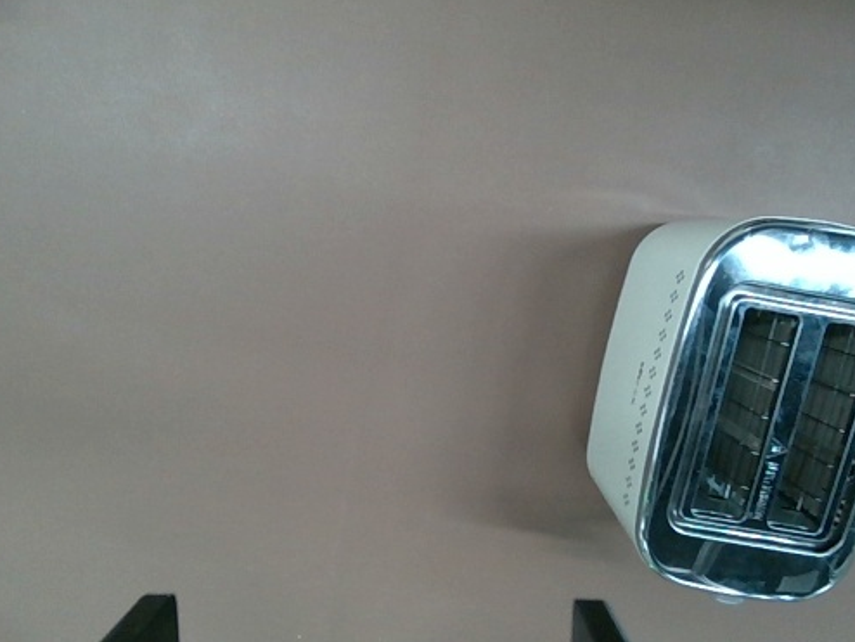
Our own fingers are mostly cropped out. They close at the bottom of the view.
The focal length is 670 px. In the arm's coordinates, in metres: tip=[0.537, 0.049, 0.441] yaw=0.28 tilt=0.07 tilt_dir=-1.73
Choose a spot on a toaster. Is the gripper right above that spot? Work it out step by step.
Toaster: at (769, 336)
Where the gripper would land: (422, 349)
Gap right in the picture ≈ 0.235 m
Gap up in the picture ≈ 0.028 m
Picture right, in the arm's axes = (cos(yaw), sin(yaw)) = (cos(0.28), sin(0.28)) = (0.961, 0.276)
Picture up, in the arm's axes = (-sin(yaw), cos(yaw)) = (-0.276, 0.961)
Move = gap right × picture right + gap up × picture up = 0.235 × (0.961, 0.276) + 0.028 × (-0.276, 0.961) = (0.218, 0.092) m
Goal = tip + move = (0.537, 0.049) + (0.218, 0.092) = (0.755, 0.141) m
Length of the move = √(0.218² + 0.092²) = 0.237 m
Lined up (within 0.02 m)? 0.237 ≥ 0.02, so no
